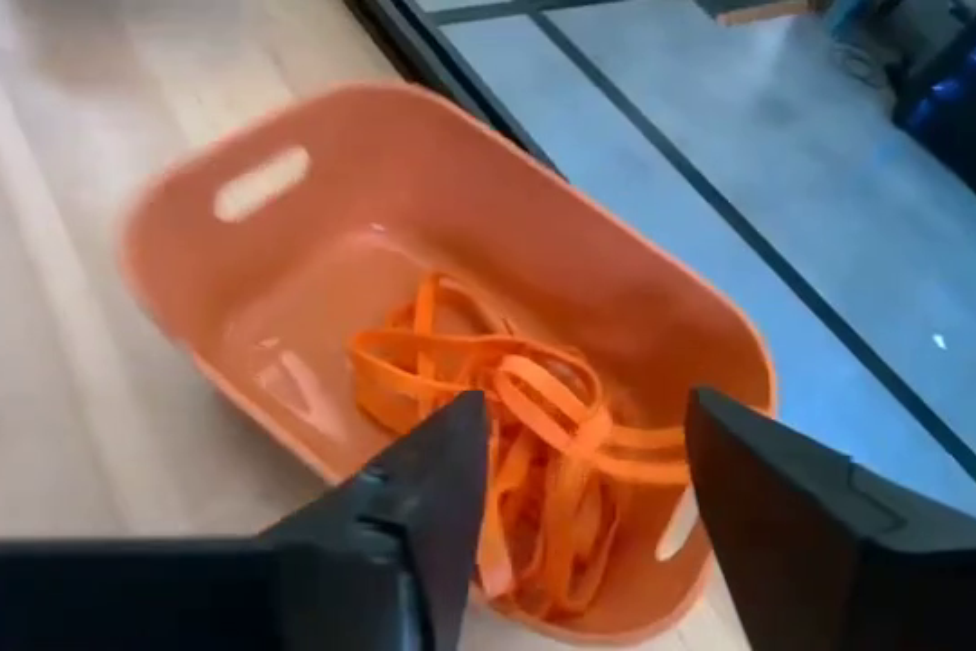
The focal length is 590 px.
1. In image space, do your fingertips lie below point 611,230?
yes
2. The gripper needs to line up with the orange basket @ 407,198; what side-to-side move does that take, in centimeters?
left: 5.0
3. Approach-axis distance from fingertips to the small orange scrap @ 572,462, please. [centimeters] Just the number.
3.7
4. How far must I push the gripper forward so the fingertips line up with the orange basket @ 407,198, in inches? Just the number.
4.2
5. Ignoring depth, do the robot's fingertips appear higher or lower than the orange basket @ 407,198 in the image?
lower
